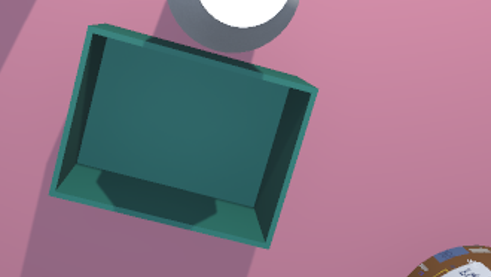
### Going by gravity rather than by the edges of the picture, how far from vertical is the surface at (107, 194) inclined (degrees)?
0°

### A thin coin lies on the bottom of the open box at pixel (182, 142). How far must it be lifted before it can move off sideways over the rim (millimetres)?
53 mm

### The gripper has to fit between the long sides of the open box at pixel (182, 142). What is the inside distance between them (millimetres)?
75 mm

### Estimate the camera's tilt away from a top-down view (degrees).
13°

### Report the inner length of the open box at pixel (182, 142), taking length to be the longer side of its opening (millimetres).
102 mm

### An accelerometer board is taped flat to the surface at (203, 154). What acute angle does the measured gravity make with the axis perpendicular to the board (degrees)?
0°

